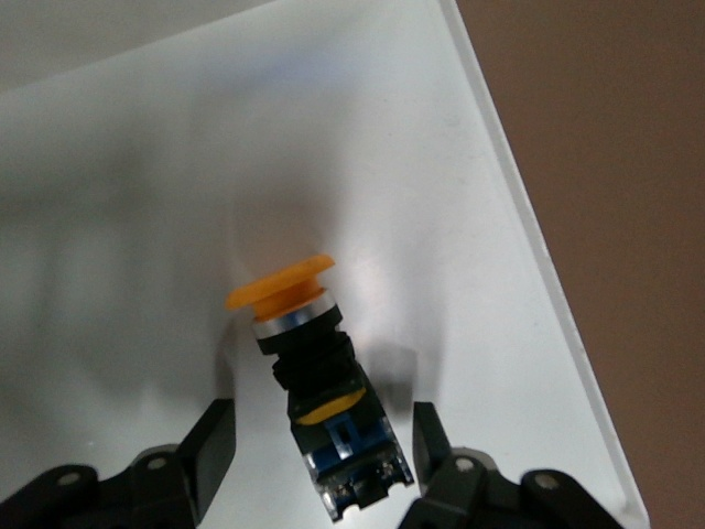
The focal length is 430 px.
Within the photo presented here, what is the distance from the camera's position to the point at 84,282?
15.5cm

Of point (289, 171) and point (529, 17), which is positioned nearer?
point (289, 171)

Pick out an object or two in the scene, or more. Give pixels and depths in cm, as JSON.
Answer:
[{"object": "button", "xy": [314, 369], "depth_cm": 13.3}]

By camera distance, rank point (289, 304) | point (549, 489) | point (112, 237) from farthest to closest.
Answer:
point (112, 237), point (289, 304), point (549, 489)

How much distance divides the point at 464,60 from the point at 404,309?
0.339 feet

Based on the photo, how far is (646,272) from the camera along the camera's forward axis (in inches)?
7.99

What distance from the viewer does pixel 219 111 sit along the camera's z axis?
0.160 meters

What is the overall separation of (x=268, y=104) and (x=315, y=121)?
0.019 metres

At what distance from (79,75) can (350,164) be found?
104 mm

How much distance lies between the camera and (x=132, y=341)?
0.515 feet

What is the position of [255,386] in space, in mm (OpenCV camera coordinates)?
(-38, 46, 162)

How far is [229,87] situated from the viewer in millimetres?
160

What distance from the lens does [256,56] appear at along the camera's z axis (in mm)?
161

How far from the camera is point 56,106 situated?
6.03 inches

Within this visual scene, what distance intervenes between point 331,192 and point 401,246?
35 mm

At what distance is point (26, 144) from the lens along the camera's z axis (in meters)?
0.152

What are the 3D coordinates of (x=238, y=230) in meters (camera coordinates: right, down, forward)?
(-0.044, -0.013, 0.161)

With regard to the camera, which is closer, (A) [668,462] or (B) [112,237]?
(B) [112,237]
